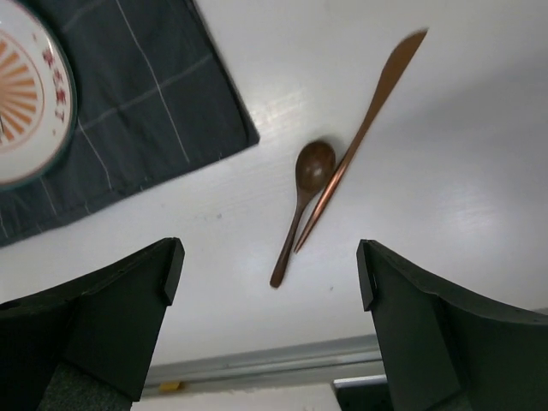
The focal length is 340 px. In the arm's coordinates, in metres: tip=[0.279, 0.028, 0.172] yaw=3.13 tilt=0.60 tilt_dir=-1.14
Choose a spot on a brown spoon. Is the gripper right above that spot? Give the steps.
Brown spoon: at (314, 166)
Where the gripper would land: (325, 171)
Offset right in the image ≈ -0.009 m
Offset up in the image ≈ 0.005 m
Image right, in the arm's axes = (cos(yaw), sin(yaw)) = (cos(3.13), sin(3.13)) = (-1.000, 0.012)
Image up, in the arm's axes = (-sin(yaw), cos(yaw)) = (-0.012, -1.000)
Move = offset right * image right + offset up * image up = -0.009 * (-1.000, 0.012) + 0.005 * (-0.012, -1.000) = (0.009, -0.005) m
Target = tip + move = (0.279, 0.028) + (0.009, -0.005) = (0.288, 0.023) m
Length of the move = sqrt(0.009^2 + (-0.005)^2) = 0.010 m
Lined up (within 0.02 m)? 0.010 < 0.02, so yes
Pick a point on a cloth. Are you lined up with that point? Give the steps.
Cloth: at (163, 115)
Where the gripper would land: (325, 171)
Offset right in the image ≈ -0.154 m
Offset up in the image ≈ 0.043 m
Image right, in the arm's axes = (cos(yaw), sin(yaw)) = (cos(3.13), sin(3.13)) = (-1.000, 0.012)
Image up, in the arm's axes = (-sin(yaw), cos(yaw)) = (-0.012, -1.000)
Move = offset right * image right + offset up * image up = -0.154 * (-1.000, 0.012) + 0.043 * (-0.012, -1.000) = (0.153, -0.045) m
Target = tip + move = (0.279, 0.028) + (0.153, -0.045) = (0.432, -0.017) m
Length of the move = sqrt(0.153^2 + (-0.045)^2) = 0.159 m
Lined up (within 0.02 m)? 0.159 >= 0.02, so no
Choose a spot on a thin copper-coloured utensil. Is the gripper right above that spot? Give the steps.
Thin copper-coloured utensil: at (404, 51)
Where the gripper would land: (325, 171)
Offset right in the image ≈ 0.053 m
Offset up in the image ≈ 0.093 m
Image right, in the arm's axes = (cos(yaw), sin(yaw)) = (cos(3.13), sin(3.13)) = (-1.000, 0.012)
Image up, in the arm's axes = (-sin(yaw), cos(yaw)) = (-0.012, -1.000)
Move = offset right * image right + offset up * image up = 0.053 * (-1.000, 0.012) + 0.093 * (-0.012, -1.000) = (-0.054, -0.092) m
Target = tip + move = (0.279, 0.028) + (-0.054, -0.092) = (0.225, -0.064) m
Length of the move = sqrt((-0.054)^2 + (-0.092)^2) = 0.107 m
Lined up (within 0.02 m)? 0.107 >= 0.02, so no
